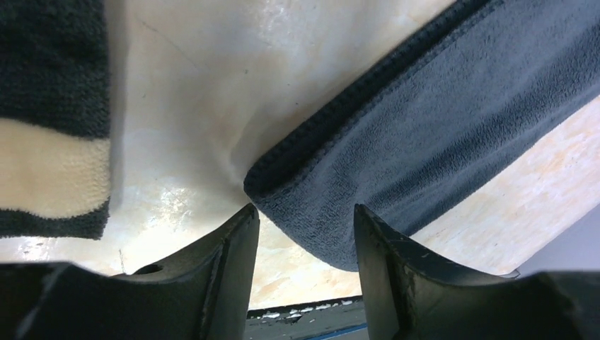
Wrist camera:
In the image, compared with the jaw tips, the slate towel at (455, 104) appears higher.
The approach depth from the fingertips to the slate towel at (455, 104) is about 44 millimetres.
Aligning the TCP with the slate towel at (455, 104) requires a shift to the right.
